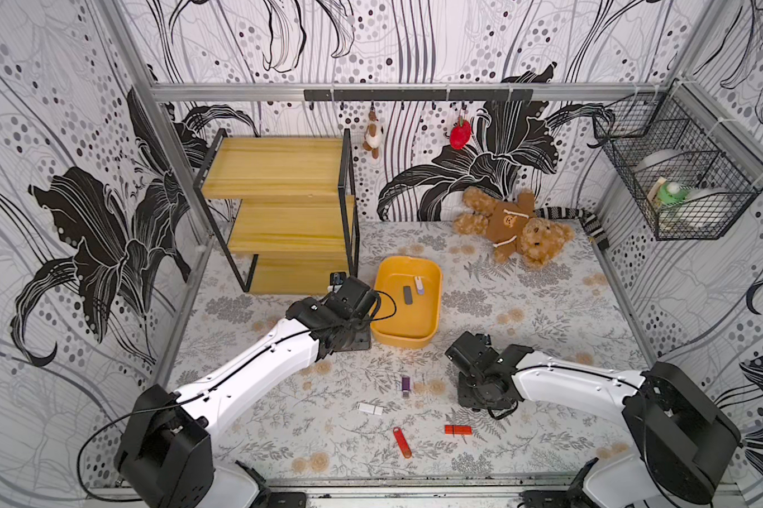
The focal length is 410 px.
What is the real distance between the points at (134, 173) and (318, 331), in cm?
64.8
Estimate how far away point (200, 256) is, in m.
1.23
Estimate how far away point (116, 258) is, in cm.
84.9
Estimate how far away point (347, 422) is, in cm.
86.6
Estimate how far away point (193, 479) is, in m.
0.44
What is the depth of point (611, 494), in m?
0.60
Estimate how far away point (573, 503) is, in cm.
66.5
